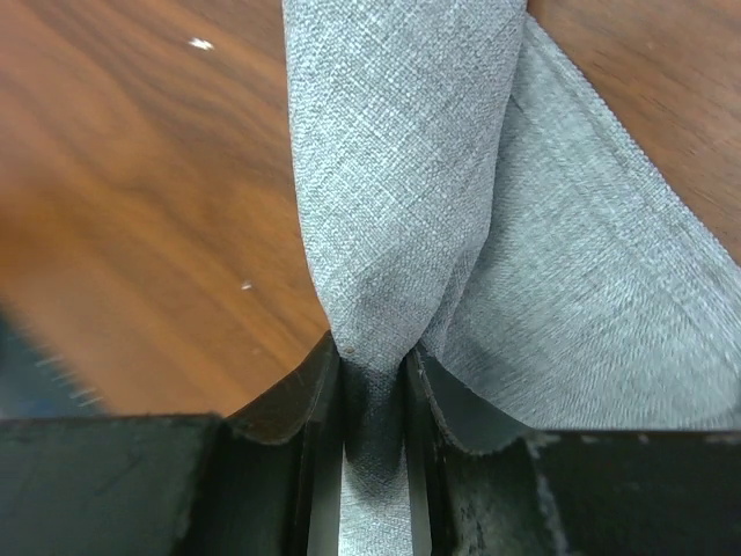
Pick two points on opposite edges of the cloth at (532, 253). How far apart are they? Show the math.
True span: about 9.7 cm
Edges: (314, 281), (708, 232)
Apparent span = sqrt((708 - 314)^2 + (281 - 232)^2) = 397 px
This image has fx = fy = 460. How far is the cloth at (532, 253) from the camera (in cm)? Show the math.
Depth = focal length * true span / apparent span = 460 * 9.7 / 397 = 11.2 cm
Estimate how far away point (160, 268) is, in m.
0.21
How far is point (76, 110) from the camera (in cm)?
19.7
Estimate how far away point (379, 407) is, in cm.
11.7
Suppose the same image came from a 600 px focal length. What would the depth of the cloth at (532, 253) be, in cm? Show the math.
Depth = focal length * true span / apparent span = 600 * 9.7 / 397 = 14.7 cm
